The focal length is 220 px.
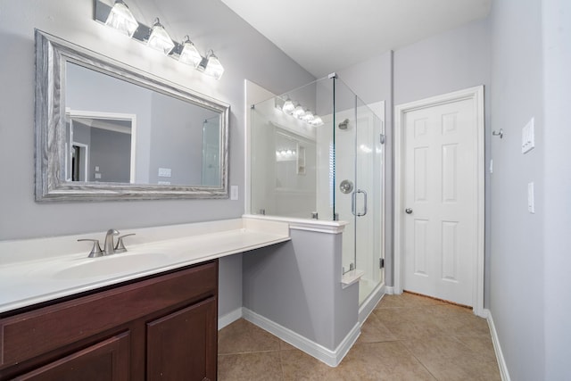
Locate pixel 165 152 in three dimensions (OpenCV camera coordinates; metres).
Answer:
(-0.83, -0.27, 1.54)

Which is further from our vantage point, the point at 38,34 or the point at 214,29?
the point at 214,29

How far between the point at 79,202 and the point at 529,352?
7.20 ft

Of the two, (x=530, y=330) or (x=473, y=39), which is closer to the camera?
(x=530, y=330)

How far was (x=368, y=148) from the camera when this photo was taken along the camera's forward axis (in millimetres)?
2330

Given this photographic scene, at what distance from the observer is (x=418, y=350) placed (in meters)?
1.59

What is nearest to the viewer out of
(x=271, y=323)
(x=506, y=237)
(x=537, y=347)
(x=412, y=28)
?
(x=537, y=347)

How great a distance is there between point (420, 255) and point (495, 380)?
1.21m

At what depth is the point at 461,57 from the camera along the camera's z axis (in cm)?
216

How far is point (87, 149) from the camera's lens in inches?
47.9

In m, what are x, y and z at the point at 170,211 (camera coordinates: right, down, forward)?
(-0.79, 0.14, 1.54)

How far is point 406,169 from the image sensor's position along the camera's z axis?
2516 mm

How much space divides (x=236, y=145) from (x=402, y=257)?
85.5 inches

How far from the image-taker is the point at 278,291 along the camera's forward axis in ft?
5.76

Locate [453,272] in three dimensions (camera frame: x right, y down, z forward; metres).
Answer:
(1.70, 0.83, 2.26)

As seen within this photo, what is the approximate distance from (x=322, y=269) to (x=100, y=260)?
4.12 feet

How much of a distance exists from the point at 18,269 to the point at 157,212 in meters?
0.63

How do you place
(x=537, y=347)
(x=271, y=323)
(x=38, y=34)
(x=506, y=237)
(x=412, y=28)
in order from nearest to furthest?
(x=537, y=347), (x=38, y=34), (x=506, y=237), (x=271, y=323), (x=412, y=28)

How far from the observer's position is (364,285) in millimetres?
2178

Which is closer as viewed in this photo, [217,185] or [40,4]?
[40,4]

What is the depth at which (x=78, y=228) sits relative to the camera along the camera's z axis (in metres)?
1.17

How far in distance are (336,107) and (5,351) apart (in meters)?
2.03

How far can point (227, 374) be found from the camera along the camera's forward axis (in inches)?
54.4
